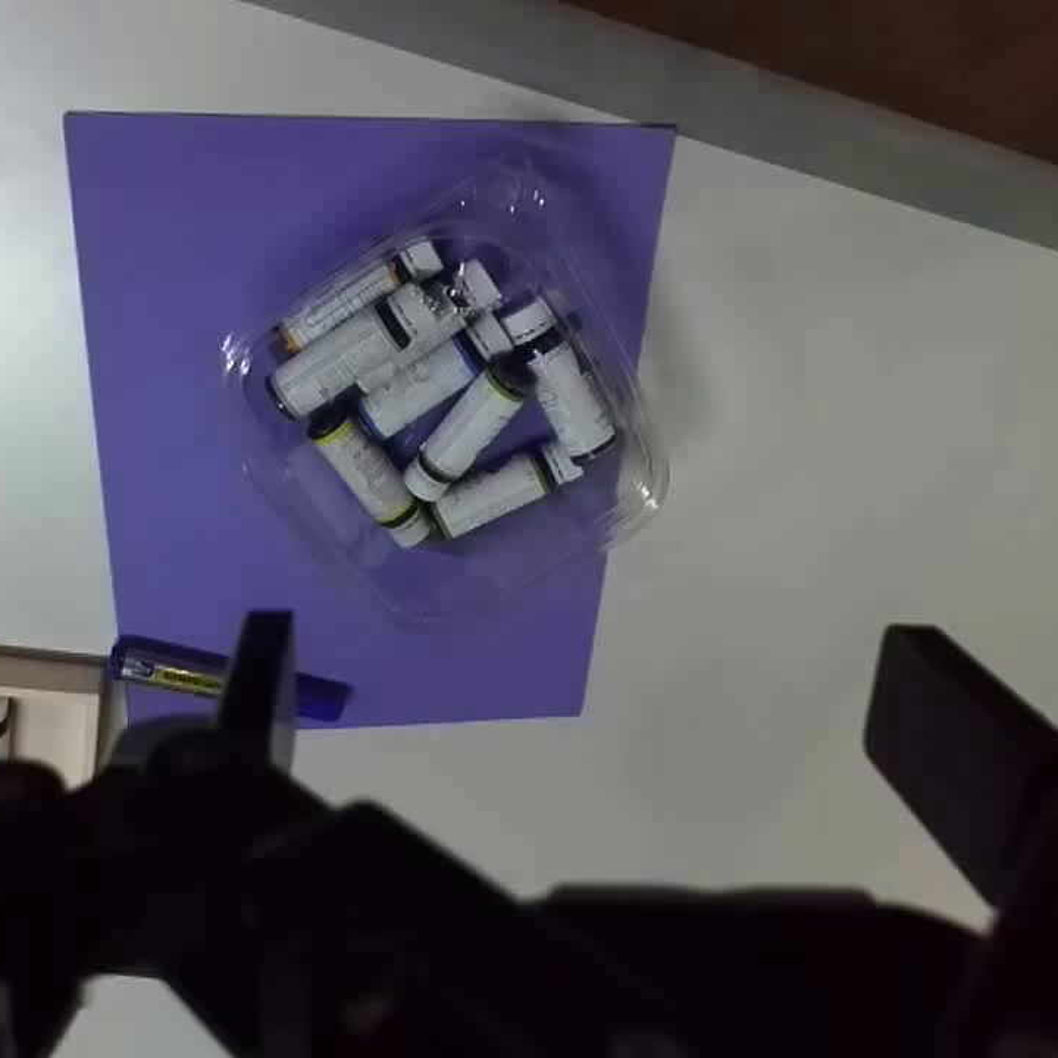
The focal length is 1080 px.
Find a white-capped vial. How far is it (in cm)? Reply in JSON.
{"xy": [495, 490], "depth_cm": 52.3}
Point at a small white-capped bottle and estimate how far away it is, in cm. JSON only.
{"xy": [490, 401], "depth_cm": 48.2}
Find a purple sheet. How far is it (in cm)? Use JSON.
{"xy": [215, 222], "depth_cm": 46.9}
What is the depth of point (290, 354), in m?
0.490
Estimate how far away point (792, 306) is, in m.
0.522
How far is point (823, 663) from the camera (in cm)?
63.9
